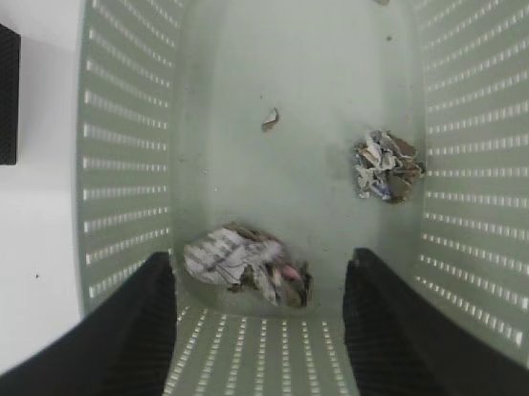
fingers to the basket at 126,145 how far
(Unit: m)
0.100
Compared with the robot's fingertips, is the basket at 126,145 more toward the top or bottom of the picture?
top
